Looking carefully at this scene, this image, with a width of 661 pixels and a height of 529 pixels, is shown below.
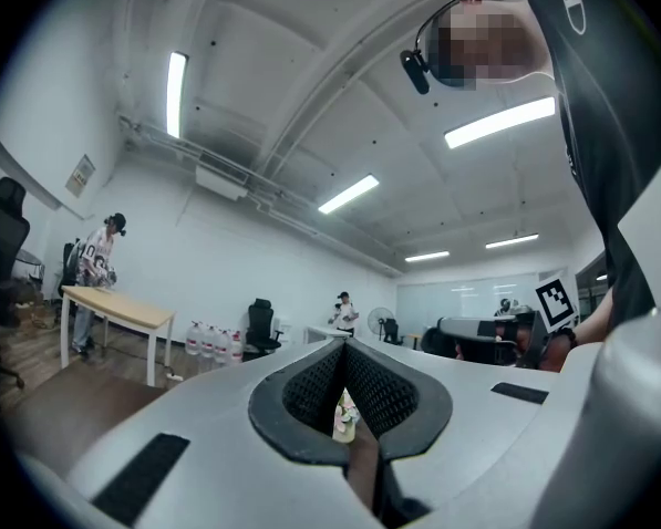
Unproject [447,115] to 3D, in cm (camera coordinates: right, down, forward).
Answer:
(159.7, -205.9, 149.7)

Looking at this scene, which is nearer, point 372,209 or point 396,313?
point 372,209

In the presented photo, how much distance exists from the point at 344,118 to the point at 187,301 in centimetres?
390.3

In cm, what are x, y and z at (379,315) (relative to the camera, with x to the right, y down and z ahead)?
(146.5, 157.9, 485.9)

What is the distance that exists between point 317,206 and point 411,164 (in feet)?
6.245

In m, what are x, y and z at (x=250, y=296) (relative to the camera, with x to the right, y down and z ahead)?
(-1.575, 0.630, 3.146)

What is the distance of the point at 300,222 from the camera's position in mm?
3404

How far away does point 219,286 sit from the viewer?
111.44 inches

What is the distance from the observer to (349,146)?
242.9 cm

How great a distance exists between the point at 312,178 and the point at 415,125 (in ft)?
7.181

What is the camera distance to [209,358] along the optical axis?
2284mm

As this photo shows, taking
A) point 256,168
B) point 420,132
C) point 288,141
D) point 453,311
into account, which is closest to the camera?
point 420,132

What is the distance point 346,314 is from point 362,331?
149.5cm

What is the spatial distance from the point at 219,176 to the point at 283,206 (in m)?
1.418

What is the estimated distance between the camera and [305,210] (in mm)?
3783

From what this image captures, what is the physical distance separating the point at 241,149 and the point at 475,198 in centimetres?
497.0

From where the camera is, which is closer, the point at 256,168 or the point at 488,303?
the point at 256,168

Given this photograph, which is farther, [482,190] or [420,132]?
[482,190]

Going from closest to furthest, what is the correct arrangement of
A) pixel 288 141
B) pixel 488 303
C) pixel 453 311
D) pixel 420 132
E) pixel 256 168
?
pixel 420 132
pixel 288 141
pixel 256 168
pixel 488 303
pixel 453 311

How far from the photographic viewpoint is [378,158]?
2582mm

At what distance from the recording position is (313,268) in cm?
412.4

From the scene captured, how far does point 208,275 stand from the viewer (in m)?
2.735

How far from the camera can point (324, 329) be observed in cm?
345.0
